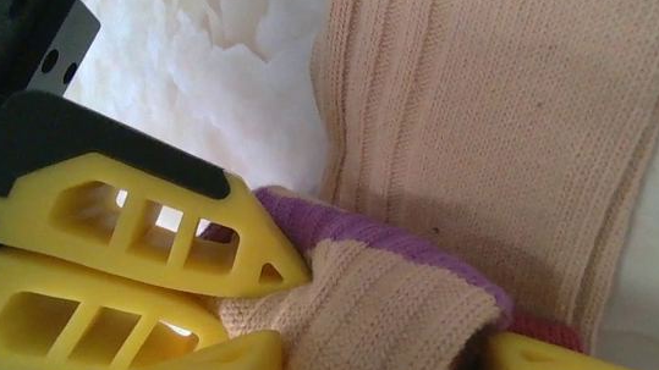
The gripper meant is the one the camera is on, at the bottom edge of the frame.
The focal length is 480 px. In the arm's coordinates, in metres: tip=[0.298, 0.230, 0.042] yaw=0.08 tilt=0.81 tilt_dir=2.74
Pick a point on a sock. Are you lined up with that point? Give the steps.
Sock: pixel (499, 45)
Spot straight below the gripper: (382, 355)
Gap right in the picture: about 0.008 m
Gap up in the picture: about 0.062 m
Picture right, in the arm's axes = (cos(yaw), sin(yaw)) = (cos(0.08), sin(0.08)) = (0.997, 0.080)
Picture up, in the arm's axes = (-sin(yaw), cos(yaw)) = (-0.080, 0.997)
Move = gap right * picture right + gap up * picture up = 0.008 * (0.997, 0.080) + 0.062 * (-0.080, 0.997) = (0.003, 0.062) m
Target = tip + move = (0.298, 0.230) + (0.003, 0.062) = (0.301, 0.292) m
Length of the move = sqrt(0.003^2 + 0.062^2) = 0.062 m
Lined up (within 0.02 m)? 0.062 >= 0.02, so no
